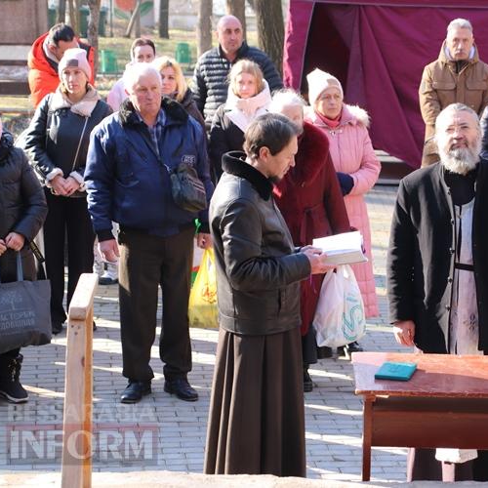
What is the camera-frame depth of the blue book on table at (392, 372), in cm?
450.0
